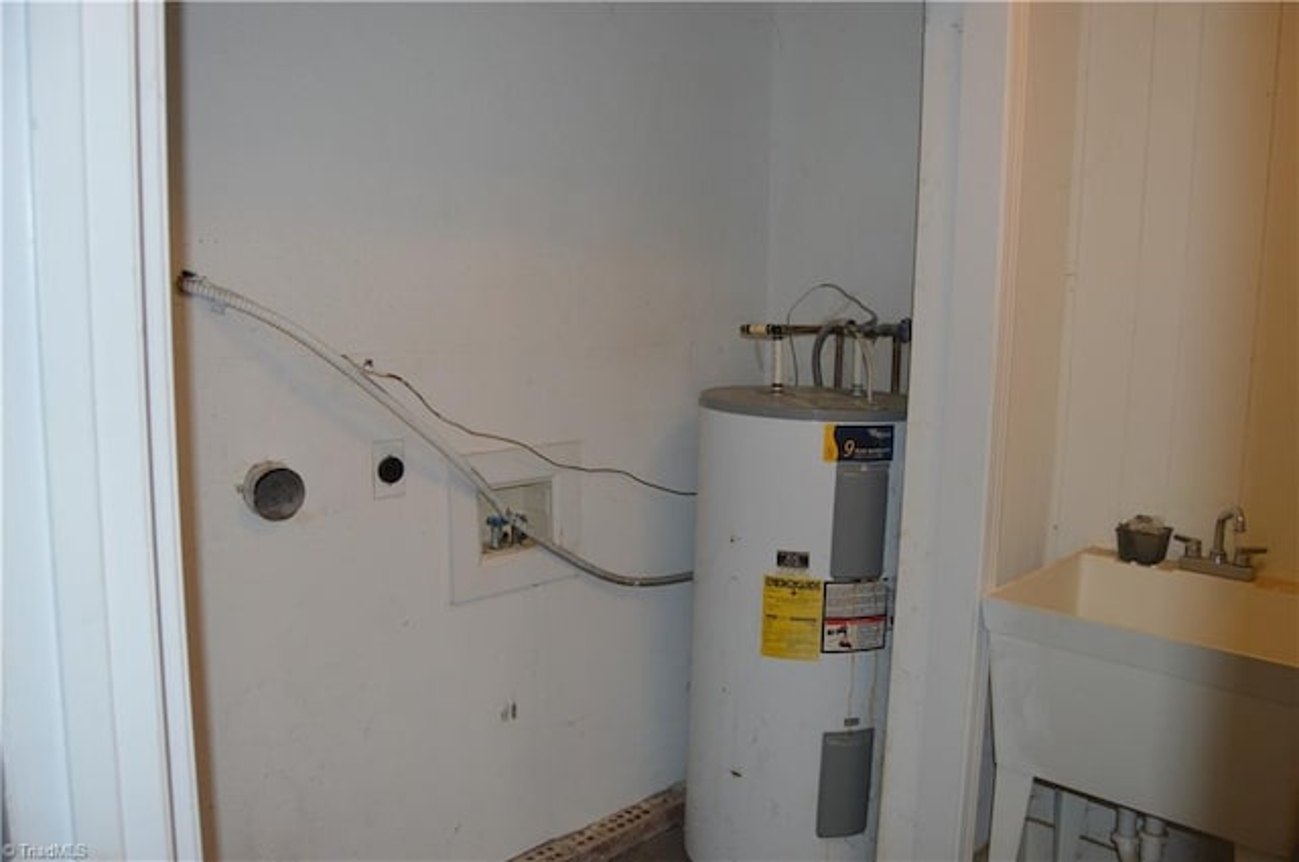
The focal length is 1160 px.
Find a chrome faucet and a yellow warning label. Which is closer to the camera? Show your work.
Chrome faucet: at (1218, 550), depth ≈ 219.0 cm
Yellow warning label: at (792, 617), depth ≈ 247.7 cm
Depths: 219.0 < 247.7
Closer to the camera: chrome faucet
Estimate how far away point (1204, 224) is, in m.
2.232
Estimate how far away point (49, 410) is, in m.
1.034
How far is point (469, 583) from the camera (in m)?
2.521
